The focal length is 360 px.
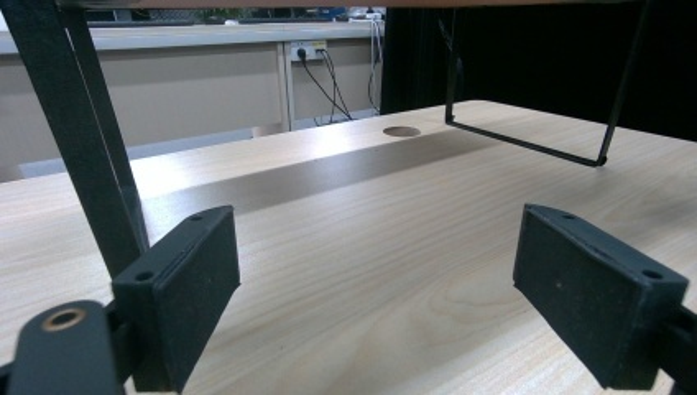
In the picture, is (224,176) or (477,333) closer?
(477,333)

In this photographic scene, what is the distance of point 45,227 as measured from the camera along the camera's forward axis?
0.978 feet

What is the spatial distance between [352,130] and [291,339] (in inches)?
16.40

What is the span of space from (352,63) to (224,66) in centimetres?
53.0

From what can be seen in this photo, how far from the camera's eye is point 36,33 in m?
0.116

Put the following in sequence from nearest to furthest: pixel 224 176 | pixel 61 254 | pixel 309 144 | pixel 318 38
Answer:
pixel 61 254 → pixel 224 176 → pixel 309 144 → pixel 318 38

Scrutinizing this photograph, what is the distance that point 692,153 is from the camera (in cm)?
45.3

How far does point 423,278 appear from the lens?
23.5cm

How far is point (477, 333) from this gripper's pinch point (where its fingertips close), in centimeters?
12.0

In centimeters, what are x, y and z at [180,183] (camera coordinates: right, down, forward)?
(-18.0, -1.6, 38.0)

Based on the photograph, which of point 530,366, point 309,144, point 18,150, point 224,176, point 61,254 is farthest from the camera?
point 18,150

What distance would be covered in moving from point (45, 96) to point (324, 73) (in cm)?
141.4

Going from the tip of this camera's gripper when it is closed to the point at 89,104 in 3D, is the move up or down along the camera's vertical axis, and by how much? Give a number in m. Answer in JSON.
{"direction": "up", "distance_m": 0.042}

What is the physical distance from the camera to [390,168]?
41.6 cm

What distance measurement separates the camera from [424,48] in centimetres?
137.6

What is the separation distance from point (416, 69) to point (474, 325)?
136.3cm

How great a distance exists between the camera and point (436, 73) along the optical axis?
4.621 feet

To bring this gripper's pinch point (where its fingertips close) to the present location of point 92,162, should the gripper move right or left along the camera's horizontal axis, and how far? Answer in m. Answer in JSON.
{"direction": "left", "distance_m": 0.108}

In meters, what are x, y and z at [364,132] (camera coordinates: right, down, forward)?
(0.024, -0.102, 0.556)

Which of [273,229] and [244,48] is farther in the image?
[244,48]

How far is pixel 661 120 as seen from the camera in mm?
830

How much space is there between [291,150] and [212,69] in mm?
942

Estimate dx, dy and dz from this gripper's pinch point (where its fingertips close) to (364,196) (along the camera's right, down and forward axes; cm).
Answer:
(0.6, -0.9, 23.6)

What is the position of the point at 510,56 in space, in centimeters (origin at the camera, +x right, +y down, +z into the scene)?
(50.4, -44.0, 110.5)

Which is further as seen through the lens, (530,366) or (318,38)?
(318,38)

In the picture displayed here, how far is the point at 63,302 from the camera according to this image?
0.712 ft

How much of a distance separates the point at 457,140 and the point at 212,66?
102.9 cm
